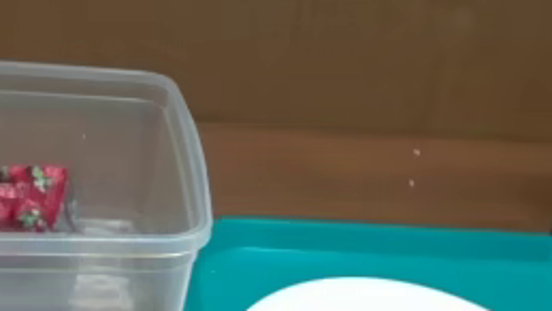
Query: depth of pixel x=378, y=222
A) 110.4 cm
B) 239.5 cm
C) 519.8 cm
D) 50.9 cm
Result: D) 50.9 cm
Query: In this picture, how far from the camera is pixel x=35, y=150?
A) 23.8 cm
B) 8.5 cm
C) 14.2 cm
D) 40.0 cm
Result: D) 40.0 cm
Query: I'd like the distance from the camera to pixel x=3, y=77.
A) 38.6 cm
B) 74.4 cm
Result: A) 38.6 cm
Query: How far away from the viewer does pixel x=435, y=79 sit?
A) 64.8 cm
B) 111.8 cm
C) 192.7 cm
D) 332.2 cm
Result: A) 64.8 cm
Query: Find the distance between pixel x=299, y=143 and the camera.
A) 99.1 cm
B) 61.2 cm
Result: B) 61.2 cm
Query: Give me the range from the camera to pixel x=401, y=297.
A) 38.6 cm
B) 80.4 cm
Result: A) 38.6 cm
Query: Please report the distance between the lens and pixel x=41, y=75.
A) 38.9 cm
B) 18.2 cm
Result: A) 38.9 cm
